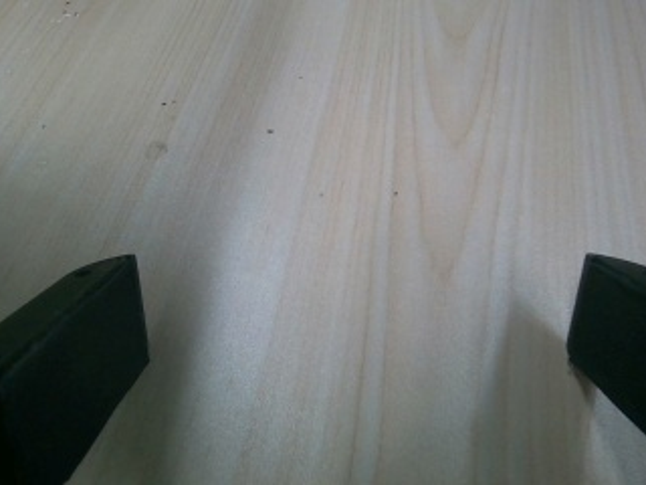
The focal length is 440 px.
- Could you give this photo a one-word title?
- Woodgrain
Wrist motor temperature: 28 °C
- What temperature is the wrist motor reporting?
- 28 °C
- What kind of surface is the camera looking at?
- Pale, wood-grained surface
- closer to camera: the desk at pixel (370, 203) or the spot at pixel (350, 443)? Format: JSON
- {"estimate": "spot at pixel (350, 443)"}
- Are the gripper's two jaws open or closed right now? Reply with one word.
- Open
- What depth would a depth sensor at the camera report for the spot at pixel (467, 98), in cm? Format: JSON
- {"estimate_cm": 13.4}
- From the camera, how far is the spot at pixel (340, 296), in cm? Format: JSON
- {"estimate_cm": 10.3}
